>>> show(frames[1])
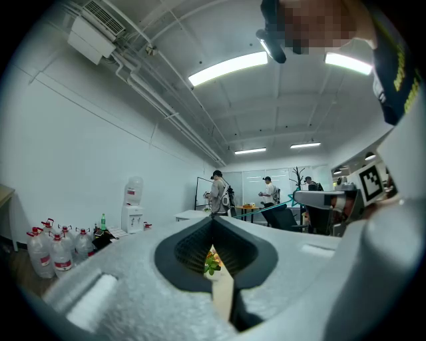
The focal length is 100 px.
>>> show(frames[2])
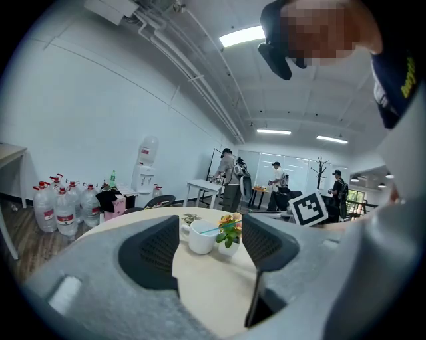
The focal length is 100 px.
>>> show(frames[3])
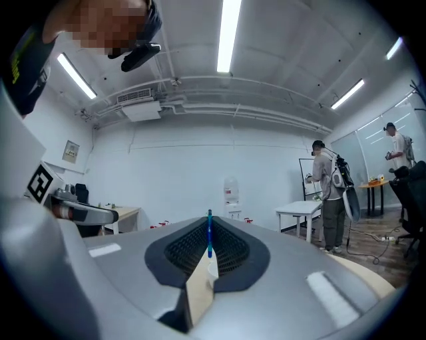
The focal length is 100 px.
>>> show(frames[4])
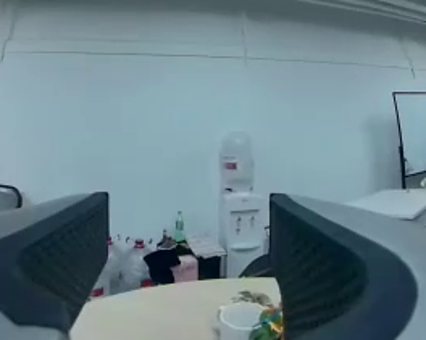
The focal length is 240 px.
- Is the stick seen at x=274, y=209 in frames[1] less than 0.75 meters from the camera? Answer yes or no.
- No
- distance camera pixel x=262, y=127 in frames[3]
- 2.48 meters
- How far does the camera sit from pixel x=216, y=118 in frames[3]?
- 2.42 meters
